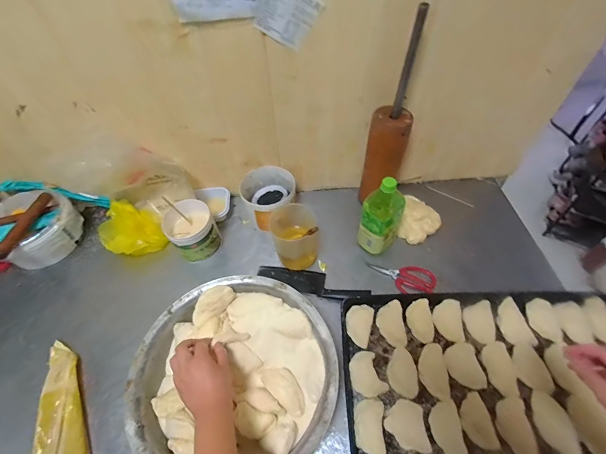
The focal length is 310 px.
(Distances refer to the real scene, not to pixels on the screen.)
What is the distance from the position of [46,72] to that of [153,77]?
20.8 centimetres

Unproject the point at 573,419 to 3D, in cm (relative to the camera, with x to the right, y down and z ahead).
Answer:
(50.9, 36.4, 58.1)

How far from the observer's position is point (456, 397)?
599mm

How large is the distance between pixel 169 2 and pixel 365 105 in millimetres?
440

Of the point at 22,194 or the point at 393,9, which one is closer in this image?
the point at 393,9

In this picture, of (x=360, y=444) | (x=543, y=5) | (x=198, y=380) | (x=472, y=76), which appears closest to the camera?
(x=198, y=380)

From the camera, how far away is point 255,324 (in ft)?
2.041

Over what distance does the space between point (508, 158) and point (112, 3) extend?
1.073 metres

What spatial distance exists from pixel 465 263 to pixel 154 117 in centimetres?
85.4

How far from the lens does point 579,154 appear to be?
6.338ft

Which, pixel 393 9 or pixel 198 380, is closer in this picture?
pixel 198 380

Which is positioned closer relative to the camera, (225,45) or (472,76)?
(225,45)

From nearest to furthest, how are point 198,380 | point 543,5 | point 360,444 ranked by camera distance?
point 198,380
point 360,444
point 543,5

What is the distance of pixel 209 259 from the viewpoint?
2.748 ft

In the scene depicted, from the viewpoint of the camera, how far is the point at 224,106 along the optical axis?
2.352 feet

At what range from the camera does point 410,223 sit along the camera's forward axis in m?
0.828

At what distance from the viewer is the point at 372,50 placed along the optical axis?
61.9cm

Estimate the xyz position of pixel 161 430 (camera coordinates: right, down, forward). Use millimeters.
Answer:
(-252, 362, 548)

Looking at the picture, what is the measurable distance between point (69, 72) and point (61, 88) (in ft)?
0.149

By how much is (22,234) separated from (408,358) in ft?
3.215

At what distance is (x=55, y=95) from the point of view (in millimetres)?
672

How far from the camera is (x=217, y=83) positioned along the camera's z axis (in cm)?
66.9

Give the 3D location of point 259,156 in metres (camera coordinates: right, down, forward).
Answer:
(-0.119, -0.192, 0.847)
